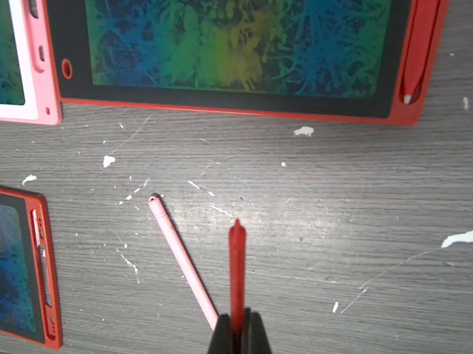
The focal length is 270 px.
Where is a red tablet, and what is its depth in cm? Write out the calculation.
Pixel: (288, 23)
Endpoints: (50, 26), (441, 26)
Span in pixels = 441 - 50 = 391 px
Actual span ≈ 22.3 cm
Distance from the camera = focal length * actual span / span in pixels = 270 * 22.3 / 391 = 15.4 cm
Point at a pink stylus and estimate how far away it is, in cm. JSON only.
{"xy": [154, 202], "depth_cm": 18.8}
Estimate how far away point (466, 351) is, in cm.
17.1
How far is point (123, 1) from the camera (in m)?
0.158
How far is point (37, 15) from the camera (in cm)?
17.7
